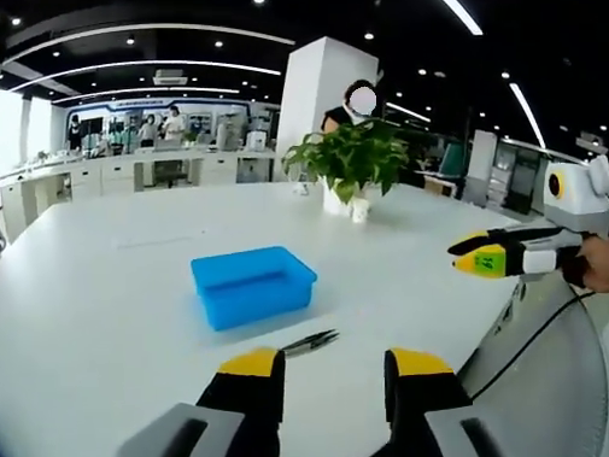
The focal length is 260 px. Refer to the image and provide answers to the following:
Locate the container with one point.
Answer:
(253, 283)

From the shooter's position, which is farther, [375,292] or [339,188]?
[339,188]

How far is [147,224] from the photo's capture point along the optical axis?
2.055 feet

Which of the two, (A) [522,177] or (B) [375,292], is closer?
(B) [375,292]

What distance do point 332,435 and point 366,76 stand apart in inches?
162.24

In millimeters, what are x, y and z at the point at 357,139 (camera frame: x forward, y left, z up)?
(754, -162, 282)

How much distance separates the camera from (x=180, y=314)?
323mm

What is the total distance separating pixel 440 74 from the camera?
10.562 feet

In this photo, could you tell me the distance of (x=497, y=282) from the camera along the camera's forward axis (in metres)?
0.47

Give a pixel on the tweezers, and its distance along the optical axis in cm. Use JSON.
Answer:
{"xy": [309, 340], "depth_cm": 30.4}

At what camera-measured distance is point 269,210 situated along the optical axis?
0.84 meters

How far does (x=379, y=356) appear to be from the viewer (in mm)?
282

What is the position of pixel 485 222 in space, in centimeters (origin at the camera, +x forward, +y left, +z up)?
(104.5, -90.3, 3.8)

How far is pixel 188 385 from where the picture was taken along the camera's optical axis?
21.5cm

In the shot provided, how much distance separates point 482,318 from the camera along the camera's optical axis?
34.5 cm

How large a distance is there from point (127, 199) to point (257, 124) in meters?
4.91

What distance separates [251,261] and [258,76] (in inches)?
238.83

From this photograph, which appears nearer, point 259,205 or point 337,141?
point 337,141

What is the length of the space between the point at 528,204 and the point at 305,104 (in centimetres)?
473.8
